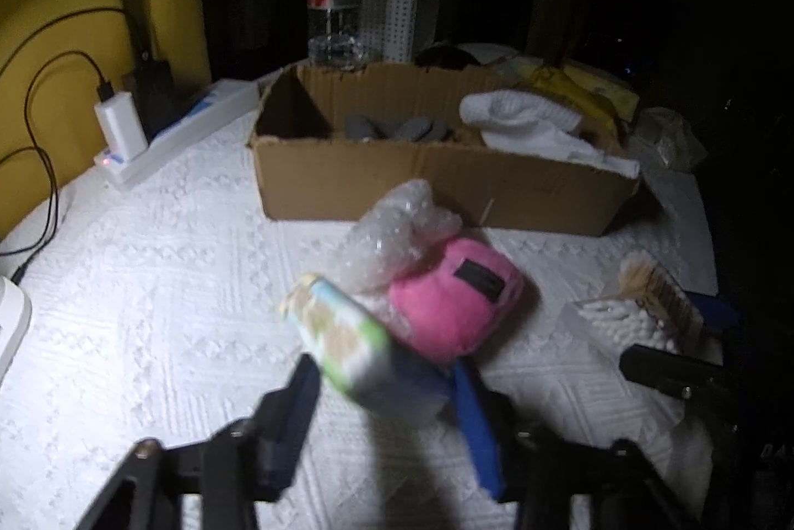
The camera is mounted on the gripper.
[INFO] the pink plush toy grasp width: 4 cm
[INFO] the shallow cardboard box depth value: 18 cm
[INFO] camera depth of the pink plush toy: 15 cm
